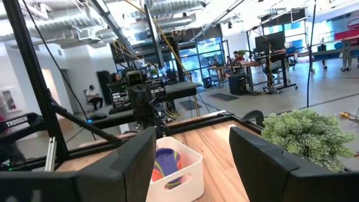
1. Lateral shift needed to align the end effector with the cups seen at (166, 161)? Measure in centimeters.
About 3.8 centimeters to the left.
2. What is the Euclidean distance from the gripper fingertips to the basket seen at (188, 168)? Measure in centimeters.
About 27.1 centimeters.
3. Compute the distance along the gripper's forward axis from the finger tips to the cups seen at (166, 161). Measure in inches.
It's 9.3 inches.
